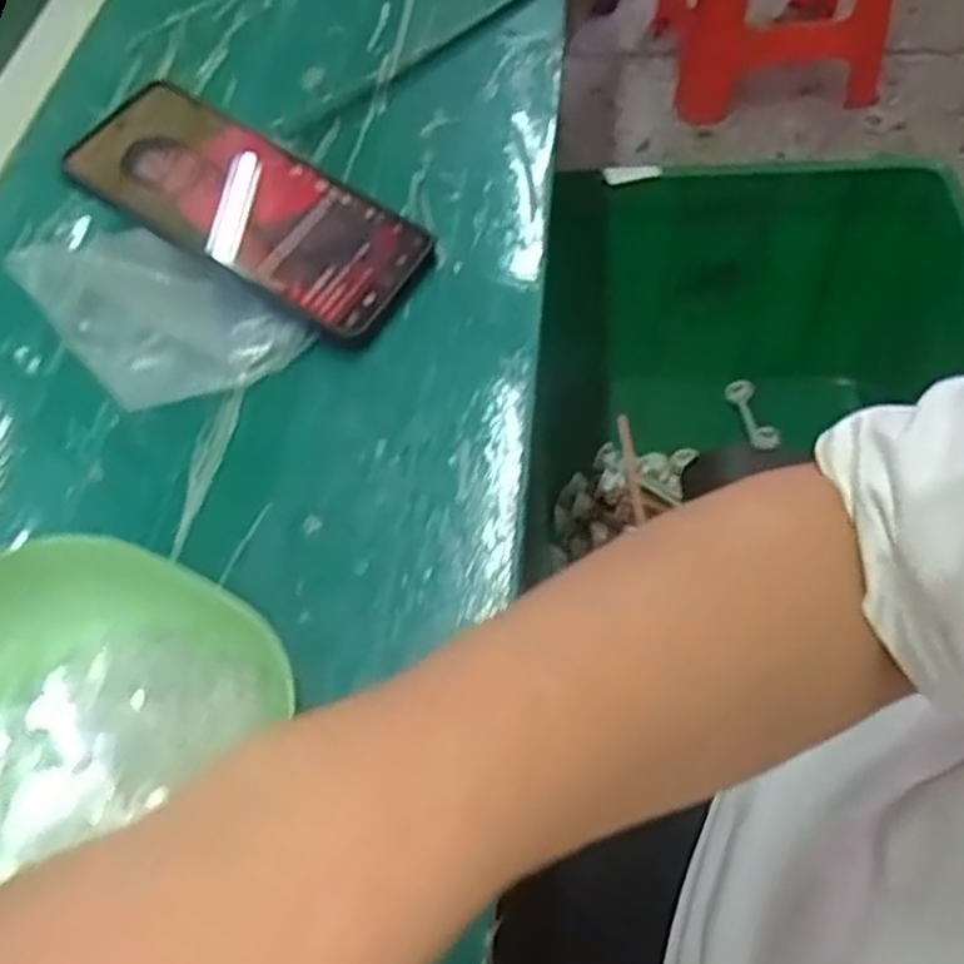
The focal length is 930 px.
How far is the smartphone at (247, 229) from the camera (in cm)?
43.8
